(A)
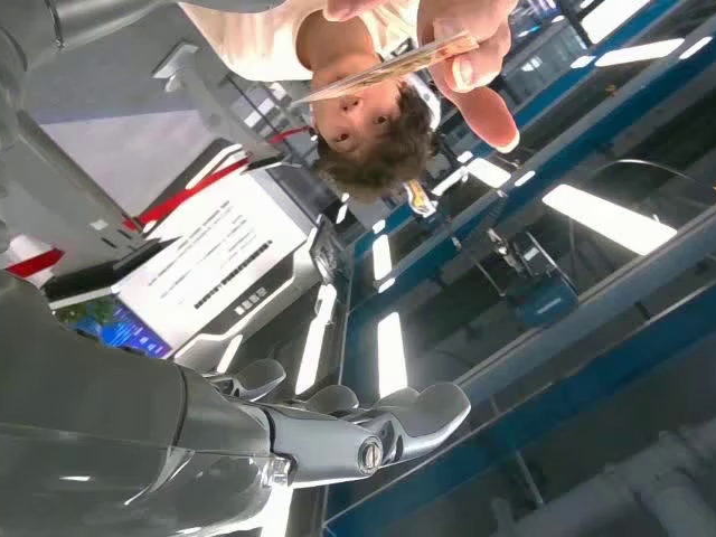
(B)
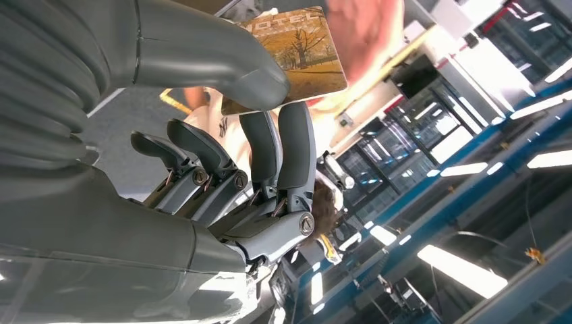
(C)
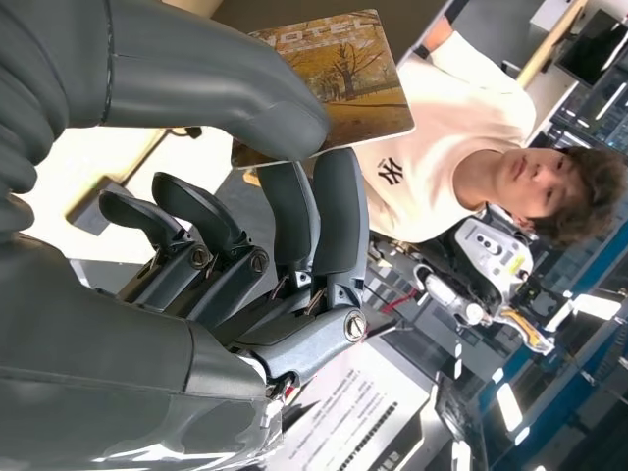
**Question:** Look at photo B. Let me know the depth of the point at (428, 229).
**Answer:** 406cm

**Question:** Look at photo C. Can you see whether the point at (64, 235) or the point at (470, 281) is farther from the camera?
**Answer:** the point at (470, 281)

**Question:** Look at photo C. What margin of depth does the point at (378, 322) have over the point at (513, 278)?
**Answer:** 162cm

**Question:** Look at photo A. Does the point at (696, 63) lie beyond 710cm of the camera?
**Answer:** no

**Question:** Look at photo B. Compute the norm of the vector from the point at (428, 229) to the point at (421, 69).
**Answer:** 229cm

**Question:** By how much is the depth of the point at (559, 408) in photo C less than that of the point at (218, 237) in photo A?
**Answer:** 406cm

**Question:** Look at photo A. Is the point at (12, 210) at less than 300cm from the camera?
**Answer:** yes

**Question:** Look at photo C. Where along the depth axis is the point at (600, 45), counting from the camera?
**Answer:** 260cm

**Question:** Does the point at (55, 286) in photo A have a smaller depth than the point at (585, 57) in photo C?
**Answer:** yes

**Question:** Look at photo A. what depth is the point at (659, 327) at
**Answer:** 194cm

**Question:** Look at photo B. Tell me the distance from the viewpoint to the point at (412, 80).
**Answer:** 289cm

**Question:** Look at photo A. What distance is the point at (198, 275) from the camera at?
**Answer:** 813cm

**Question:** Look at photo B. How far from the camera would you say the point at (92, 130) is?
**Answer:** 193cm

